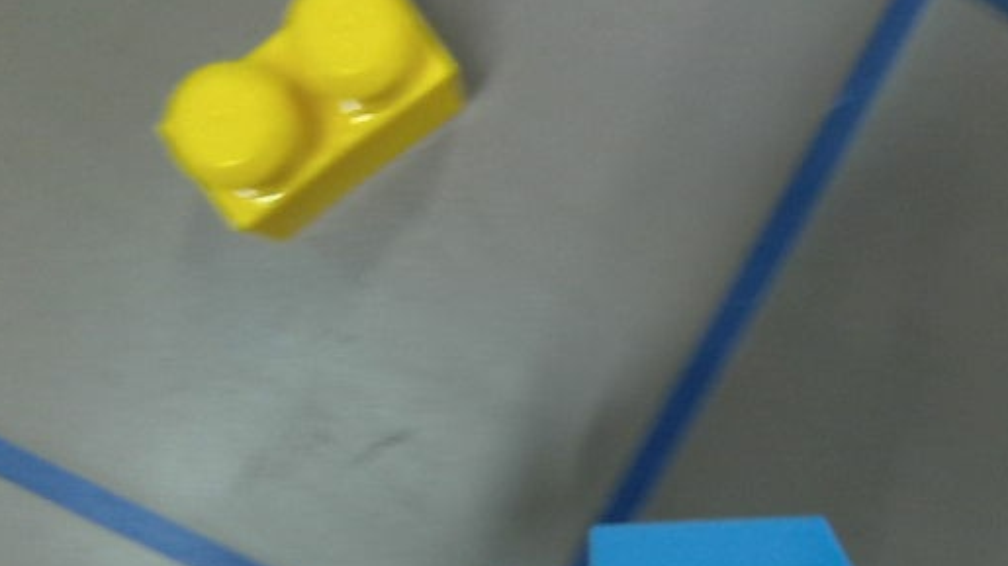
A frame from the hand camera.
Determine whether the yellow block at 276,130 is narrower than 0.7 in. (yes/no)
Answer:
no
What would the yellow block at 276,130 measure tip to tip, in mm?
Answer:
Roughly 62 mm at its longest.
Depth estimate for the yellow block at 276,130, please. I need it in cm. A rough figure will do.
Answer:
Somewhere near 20 cm.
